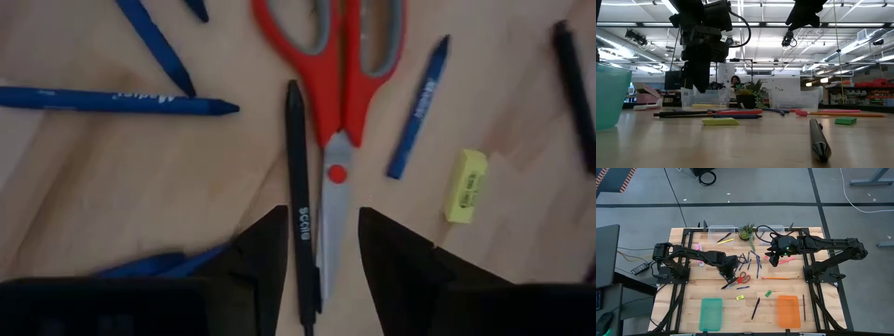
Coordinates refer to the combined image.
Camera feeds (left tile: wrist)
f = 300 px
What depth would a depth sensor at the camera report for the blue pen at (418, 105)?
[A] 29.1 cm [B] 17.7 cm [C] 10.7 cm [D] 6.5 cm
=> [B]
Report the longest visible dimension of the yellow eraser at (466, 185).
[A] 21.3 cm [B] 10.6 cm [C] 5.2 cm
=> [C]
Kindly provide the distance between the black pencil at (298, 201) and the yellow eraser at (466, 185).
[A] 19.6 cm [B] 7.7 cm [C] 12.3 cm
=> [C]
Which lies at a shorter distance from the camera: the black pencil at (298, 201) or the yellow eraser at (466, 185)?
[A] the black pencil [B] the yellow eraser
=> [A]
